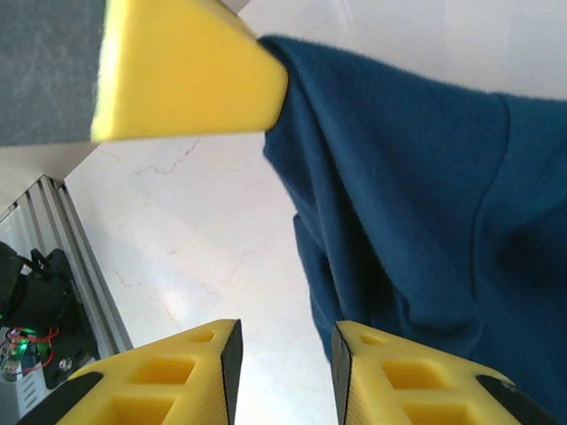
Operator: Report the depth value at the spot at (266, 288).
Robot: 349mm
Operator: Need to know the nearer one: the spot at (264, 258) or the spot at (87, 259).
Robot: the spot at (264, 258)
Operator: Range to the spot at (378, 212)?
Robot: 86mm
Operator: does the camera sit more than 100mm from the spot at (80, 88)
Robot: nope
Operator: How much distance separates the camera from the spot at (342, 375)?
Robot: 81mm
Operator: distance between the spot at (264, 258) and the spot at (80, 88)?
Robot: 309mm
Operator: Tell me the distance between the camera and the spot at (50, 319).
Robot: 424mm
